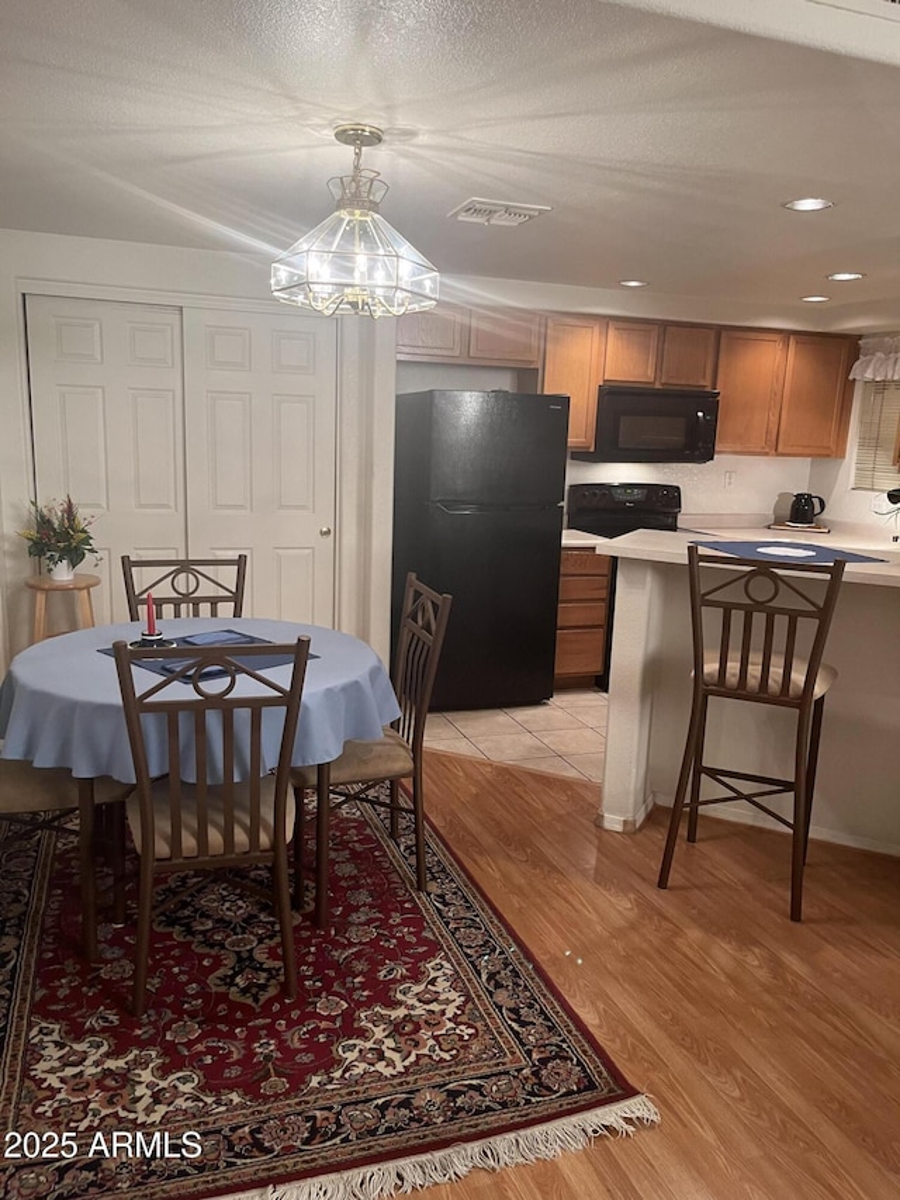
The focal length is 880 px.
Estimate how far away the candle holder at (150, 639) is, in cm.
268.2
